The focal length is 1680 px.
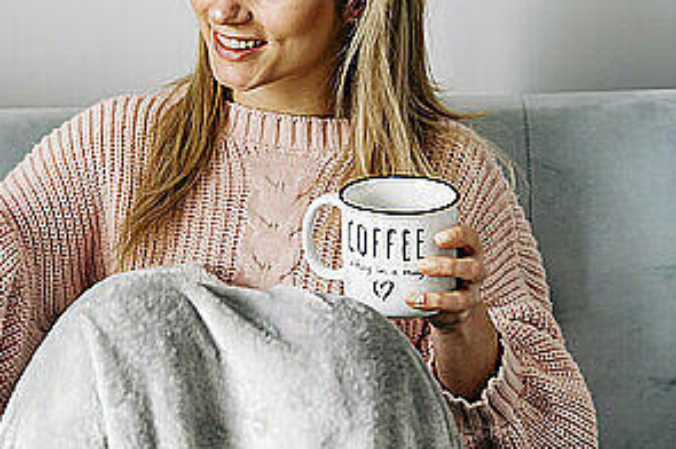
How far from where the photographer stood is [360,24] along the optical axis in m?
1.58

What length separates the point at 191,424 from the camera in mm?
1077

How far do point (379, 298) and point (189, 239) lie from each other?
0.36 metres

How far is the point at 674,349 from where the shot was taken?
70.7 inches

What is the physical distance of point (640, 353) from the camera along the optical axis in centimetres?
179

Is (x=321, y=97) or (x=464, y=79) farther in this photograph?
(x=464, y=79)

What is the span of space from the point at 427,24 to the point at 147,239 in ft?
1.83

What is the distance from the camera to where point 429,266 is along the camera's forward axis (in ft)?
4.16

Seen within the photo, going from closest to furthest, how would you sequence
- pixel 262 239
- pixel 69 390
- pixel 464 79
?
1. pixel 69 390
2. pixel 262 239
3. pixel 464 79

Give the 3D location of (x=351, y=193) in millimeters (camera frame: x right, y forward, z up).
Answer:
(11, 1312, 24)

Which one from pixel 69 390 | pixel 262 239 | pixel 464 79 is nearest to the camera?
pixel 69 390

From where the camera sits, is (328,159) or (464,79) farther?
(464,79)

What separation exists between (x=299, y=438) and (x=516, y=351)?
1.65 ft

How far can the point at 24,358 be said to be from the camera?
4.95 feet

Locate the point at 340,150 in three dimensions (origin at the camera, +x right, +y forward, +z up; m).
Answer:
(0.00, 1.63, 0.07)

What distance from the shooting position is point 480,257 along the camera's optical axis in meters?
1.31

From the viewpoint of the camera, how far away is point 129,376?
108 centimetres

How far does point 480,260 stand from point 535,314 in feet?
0.92

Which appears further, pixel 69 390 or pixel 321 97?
pixel 321 97

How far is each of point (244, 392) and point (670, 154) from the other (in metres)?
0.85

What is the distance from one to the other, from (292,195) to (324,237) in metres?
0.05

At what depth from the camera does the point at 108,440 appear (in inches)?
42.1

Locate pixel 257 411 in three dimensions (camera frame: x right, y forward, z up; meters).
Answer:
(-0.05, 1.08, -0.12)
